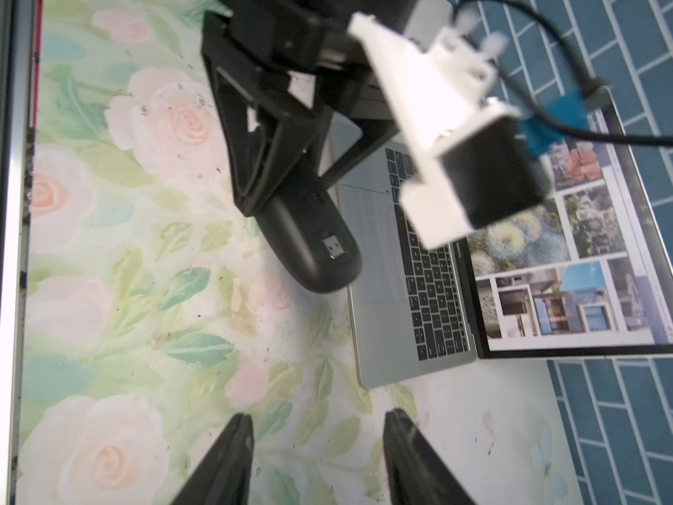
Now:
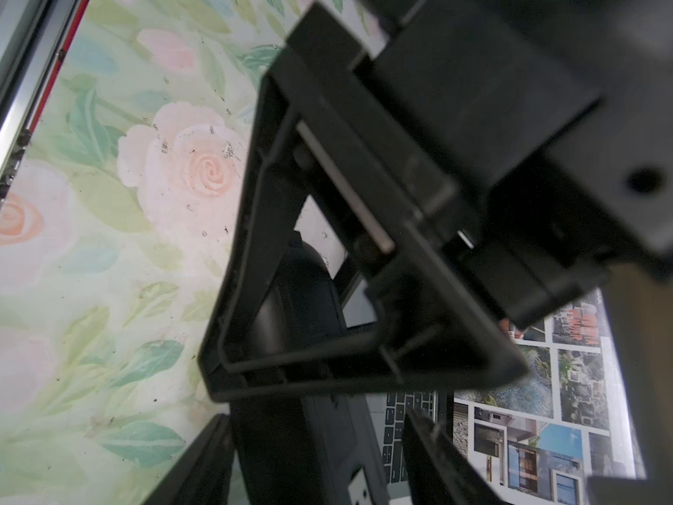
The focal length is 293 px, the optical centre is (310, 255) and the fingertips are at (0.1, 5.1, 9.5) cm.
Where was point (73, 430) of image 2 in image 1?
[141, 345]
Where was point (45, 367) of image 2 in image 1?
[105, 301]
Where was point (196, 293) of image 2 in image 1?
[207, 226]
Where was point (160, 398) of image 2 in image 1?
[203, 313]
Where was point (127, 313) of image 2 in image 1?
[155, 251]
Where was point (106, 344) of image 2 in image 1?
[146, 277]
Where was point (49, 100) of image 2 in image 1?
[39, 95]
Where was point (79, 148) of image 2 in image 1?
[75, 126]
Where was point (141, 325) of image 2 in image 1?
[170, 259]
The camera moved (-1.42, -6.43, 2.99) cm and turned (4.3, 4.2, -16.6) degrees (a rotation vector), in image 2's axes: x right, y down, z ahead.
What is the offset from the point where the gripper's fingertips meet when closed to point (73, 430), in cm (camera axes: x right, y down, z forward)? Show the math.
Match in image 1: (141, 345)
Lens distortion: small
With the camera's turn undone = (141, 345) rotated by (-4.3, -4.2, 16.6) degrees = (84, 315)
Disparity in y = 315 - 430 = -115 px
Pixels from centre = 315 - 255 = 60 px
Depth = (focal length · move down - pixels from centre · move ahead) / disparity = (293 · (-6.43) - 60 · 2.99) / (-115) = (-1883.99 - 179.4) / (-115) = -2063.39 / (-115) = 17.9 cm
Right of the camera ≈ -14.6 cm
Down from the camera ≈ 10.0 cm
From the fingertips = (right, down, depth) - fingertips = (-14.6, 10.0, 17.9) - (0.1, 5.1, 9.5) = (-14.7, 4.9, 8.4) cm
Is that point where the fingertips would close? no
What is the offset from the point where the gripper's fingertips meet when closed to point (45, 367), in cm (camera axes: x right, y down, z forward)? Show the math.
Match in image 1: (105, 301)
Lens distortion: small
With the camera's turn undone = (105, 301) rotated by (-4.3, -4.2, 16.6) degrees = (61, 259)
Disparity in y = 259 - 367 = -108 px
Pixels from centre = 259 - 255 = 4 px
Depth = (focal length · move down - pixels from centre · move ahead) / disparity = (293 · (-6.43) - 4 · 2.99) / (-108) = (-1883.99 - 11.96) / (-108) = -1895.95 / (-108) = 17.6 cm
Right of the camera ≈ -16.0 cm
Down from the camera ≈ 6.3 cm
From the fingertips = (right, down, depth) - fingertips = (-16.0, 6.3, 17.6) - (0.1, 5.1, 9.5) = (-16.1, 1.2, 8.1) cm
Is that point where the fingertips would close? no
